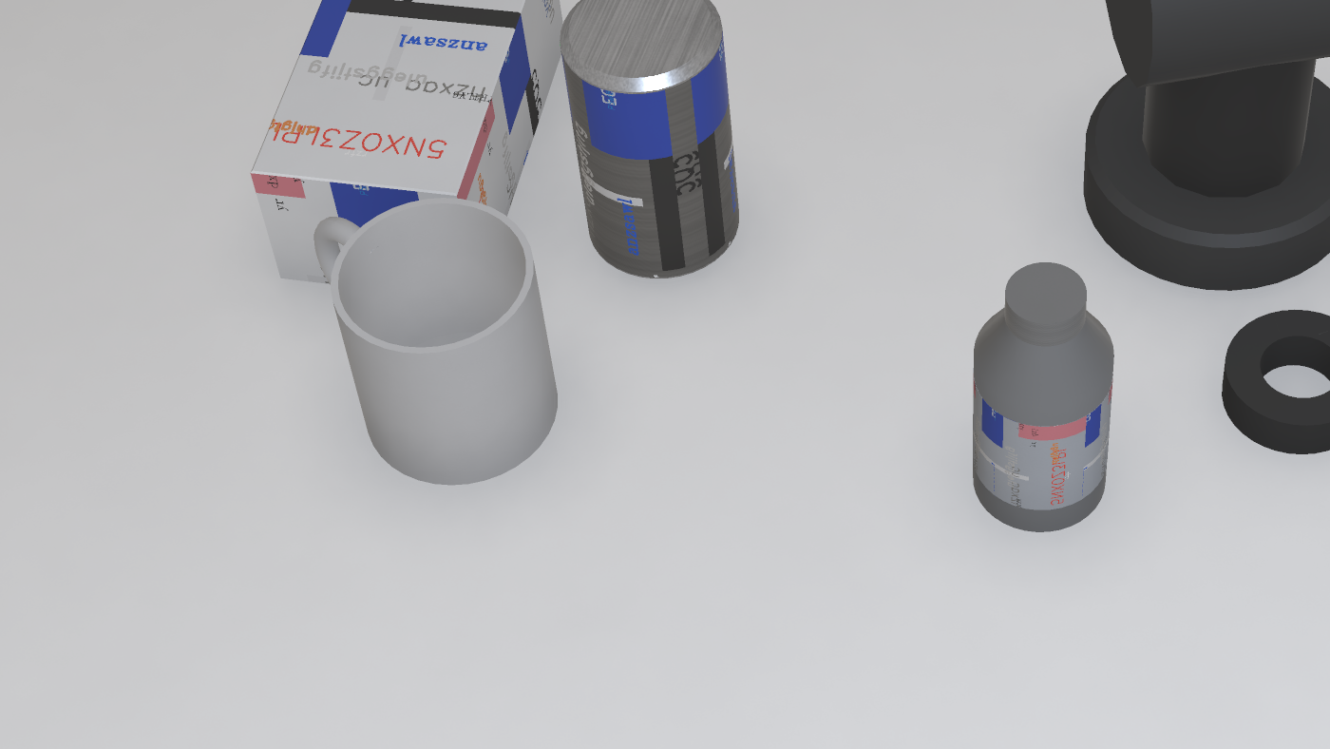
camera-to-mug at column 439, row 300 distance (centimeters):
118.1
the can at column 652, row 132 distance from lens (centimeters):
113.8
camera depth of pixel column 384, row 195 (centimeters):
117.0
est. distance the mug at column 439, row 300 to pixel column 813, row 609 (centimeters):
21.2
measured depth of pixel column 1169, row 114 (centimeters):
115.1
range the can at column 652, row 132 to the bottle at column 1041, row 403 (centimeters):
20.1
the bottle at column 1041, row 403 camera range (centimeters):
105.2
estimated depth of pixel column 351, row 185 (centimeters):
117.0
